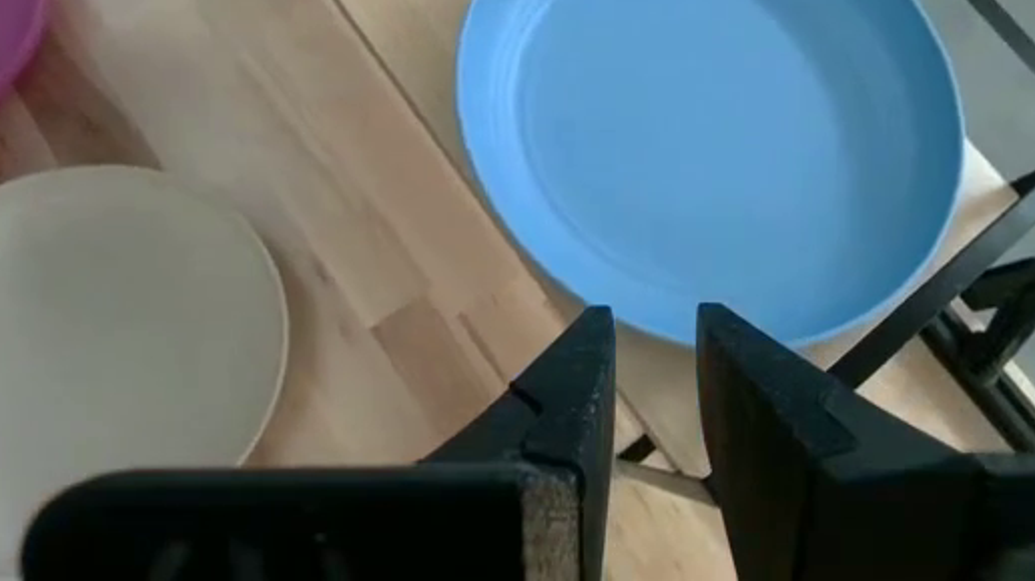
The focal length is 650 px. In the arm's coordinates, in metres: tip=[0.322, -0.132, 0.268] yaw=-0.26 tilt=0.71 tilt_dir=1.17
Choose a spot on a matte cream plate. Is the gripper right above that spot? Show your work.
Matte cream plate: pixel (113, 297)
Where the gripper would land: (552, 415)
Offset right in the picture ≈ -0.244 m
Offset up in the picture ≈ 0.057 m
Picture right, in the arm's axes = (cos(yaw), sin(yaw)) = (cos(-0.26), sin(-0.26)) = (0.966, -0.257)
Picture up, in the arm's axes = (-sin(yaw), cos(yaw)) = (0.257, 0.966)
Move = offset right × picture right + offset up × picture up = -0.244 × (0.966, -0.257) + 0.057 × (0.257, 0.966) = (-0.221, 0.118) m
Goal = tip + move = (0.322, -0.132) + (-0.221, 0.118) = (0.101, -0.014) m
Length of the move = √((-0.221)² + 0.118²) = 0.251 m
Lined up (within 0.02 m)? 0.251 ≥ 0.02, so no
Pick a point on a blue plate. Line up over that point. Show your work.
Blue plate: pixel (711, 117)
Where the gripper would land: (552, 415)
Offset right in the picture ≈ 0.049 m
Offset up in the picture ≈ 0.105 m
Picture right, in the arm's axes = (cos(yaw), sin(yaw)) = (cos(-0.26), sin(-0.26)) = (0.966, -0.257)
Picture up, in the arm's axes = (-sin(yaw), cos(yaw)) = (0.257, 0.966)
Move = offset right × picture right + offset up × picture up = 0.049 × (0.966, -0.257) + 0.105 × (0.257, 0.966) = (0.074, 0.089) m
Goal = tip + move = (0.322, -0.132) + (0.074, 0.089) = (0.396, -0.043) m
Length of the move = √(0.074² + 0.089²) = 0.116 m
Lined up already (within 0.02 m)? 0.116 ≥ 0.02, so no
